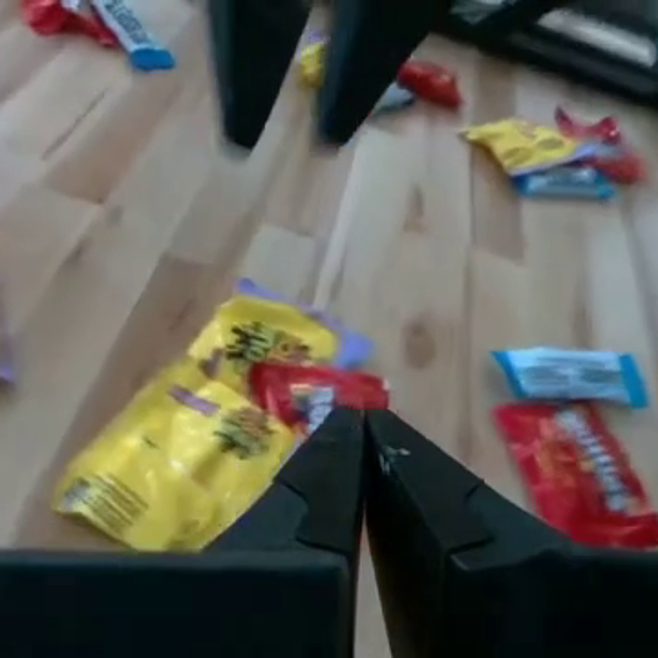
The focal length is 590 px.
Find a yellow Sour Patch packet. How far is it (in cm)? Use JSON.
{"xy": [172, 474], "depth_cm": 23.6}
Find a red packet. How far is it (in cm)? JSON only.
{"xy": [587, 490], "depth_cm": 29.0}
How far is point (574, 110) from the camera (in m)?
0.56
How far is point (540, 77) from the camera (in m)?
0.59
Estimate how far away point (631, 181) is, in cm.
50.5
